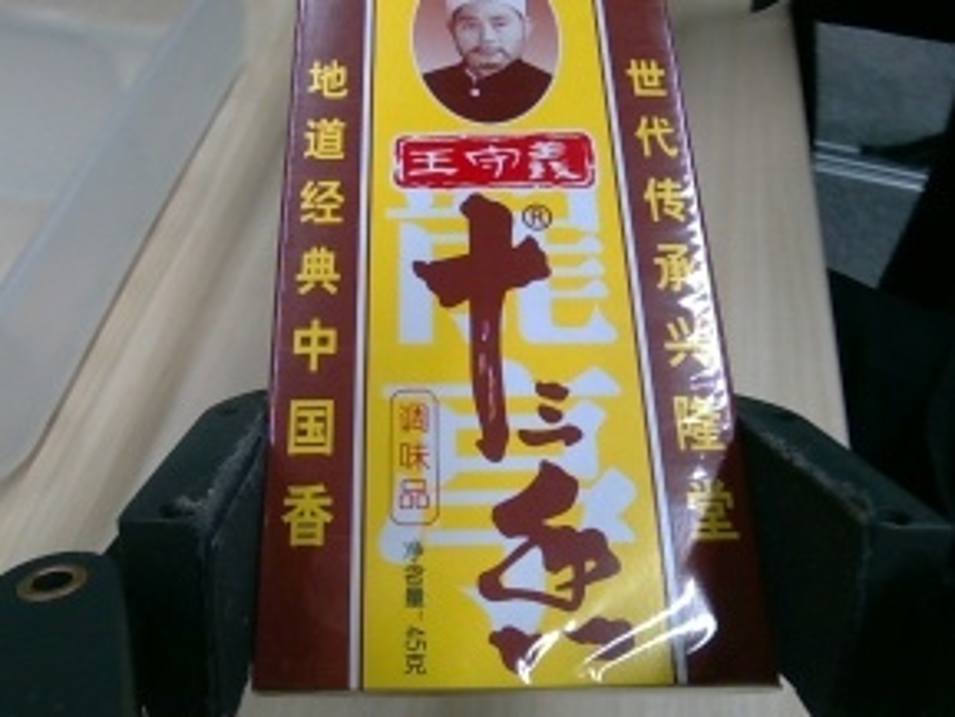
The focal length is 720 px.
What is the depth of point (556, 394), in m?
0.08
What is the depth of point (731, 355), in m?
0.22
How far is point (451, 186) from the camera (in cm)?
9.4
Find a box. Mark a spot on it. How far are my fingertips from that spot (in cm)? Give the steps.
Where the fingertips would meet: pixel (494, 444), depth ≈ 11.4 cm
Box: pixel (507, 533), depth ≈ 7.7 cm
Ahead = object depth − fingertip depth = 7.7 − 11.4 = -3.7 cm
Right of the fingertips ≈ -0.2 cm
Down from the fingertips ≈ 0.7 cm
Straight-line distance = √(ahead² + right² + down²) = √((-3.7)² + (-0.2)² + 0.7²) = 3.8 cm
